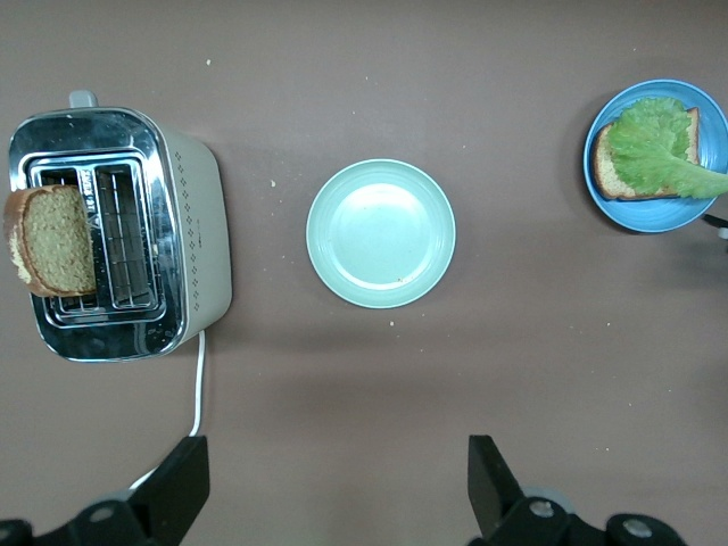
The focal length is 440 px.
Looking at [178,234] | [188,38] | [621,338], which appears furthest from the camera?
[621,338]

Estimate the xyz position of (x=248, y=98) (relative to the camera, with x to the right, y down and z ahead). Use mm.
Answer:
(-158, -238, 583)

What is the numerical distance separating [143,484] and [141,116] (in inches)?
15.65

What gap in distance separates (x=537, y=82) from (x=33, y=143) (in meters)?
0.58

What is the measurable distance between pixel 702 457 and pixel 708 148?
453 mm

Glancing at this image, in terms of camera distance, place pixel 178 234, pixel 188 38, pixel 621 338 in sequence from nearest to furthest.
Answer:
pixel 178 234 → pixel 188 38 → pixel 621 338

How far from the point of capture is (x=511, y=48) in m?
0.58

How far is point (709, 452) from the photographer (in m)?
0.66

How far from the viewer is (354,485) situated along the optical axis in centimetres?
65.6

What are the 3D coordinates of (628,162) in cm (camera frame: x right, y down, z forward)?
(34.0, -15.1, 57.0)

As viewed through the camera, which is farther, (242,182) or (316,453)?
(316,453)

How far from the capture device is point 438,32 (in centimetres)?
57.5

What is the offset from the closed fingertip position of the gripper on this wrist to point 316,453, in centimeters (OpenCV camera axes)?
(-6.5, 19.7, 48.5)

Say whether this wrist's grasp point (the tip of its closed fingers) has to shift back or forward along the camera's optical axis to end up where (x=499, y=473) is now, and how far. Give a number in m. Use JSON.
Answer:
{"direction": "back", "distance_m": 0.044}

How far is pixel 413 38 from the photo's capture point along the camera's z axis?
0.58 m

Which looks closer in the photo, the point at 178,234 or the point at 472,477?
the point at 472,477

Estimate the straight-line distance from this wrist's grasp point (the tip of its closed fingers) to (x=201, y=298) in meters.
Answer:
0.37

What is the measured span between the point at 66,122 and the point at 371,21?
1.250 feet

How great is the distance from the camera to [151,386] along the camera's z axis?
2.072 ft

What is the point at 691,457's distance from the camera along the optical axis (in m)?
0.66

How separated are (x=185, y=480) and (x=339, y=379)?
0.51m

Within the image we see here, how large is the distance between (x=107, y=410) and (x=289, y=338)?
0.944 feet

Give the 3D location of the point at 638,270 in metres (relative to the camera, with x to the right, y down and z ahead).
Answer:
(0.384, -0.011, 0.621)

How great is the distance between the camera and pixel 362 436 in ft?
2.12

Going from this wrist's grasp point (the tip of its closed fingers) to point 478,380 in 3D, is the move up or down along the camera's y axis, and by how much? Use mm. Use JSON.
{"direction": "down", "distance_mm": 86}

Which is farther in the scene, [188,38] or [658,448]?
[658,448]

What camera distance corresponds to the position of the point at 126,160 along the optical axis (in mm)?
415
